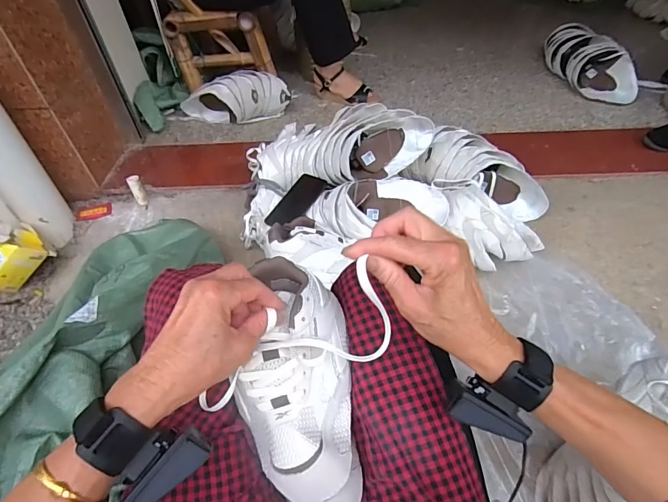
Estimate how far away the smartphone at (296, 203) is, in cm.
93.8
